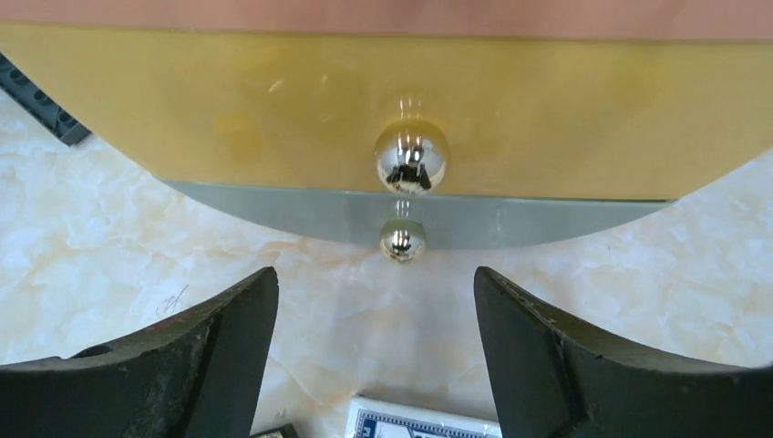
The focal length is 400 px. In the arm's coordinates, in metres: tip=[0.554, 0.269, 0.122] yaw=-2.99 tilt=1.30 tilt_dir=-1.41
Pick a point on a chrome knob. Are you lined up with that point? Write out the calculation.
Chrome knob: at (411, 155)
Spot straight below the gripper: (386, 322)
Gap right in the image: about 0.013 m
Gap up in the image: about 0.019 m
Image right, in the arm's axes = (cos(yaw), sin(yaw)) = (cos(-2.99), sin(-2.99)) = (-0.989, -0.151)
Image up, in the arm's axes = (-sin(yaw), cos(yaw)) = (0.151, -0.989)
Move = gap right * image right + gap up * image up = 0.013 * (-0.989, -0.151) + 0.019 * (0.151, -0.989) = (-0.010, -0.021) m
Target = tip + move = (0.554, 0.269) + (-0.010, -0.021) = (0.544, 0.248) m
Distance to move = sqrt((-0.010)^2 + (-0.021)^2) = 0.023 m
Lined up (within 0.02 m)? 0.023 >= 0.02, so no
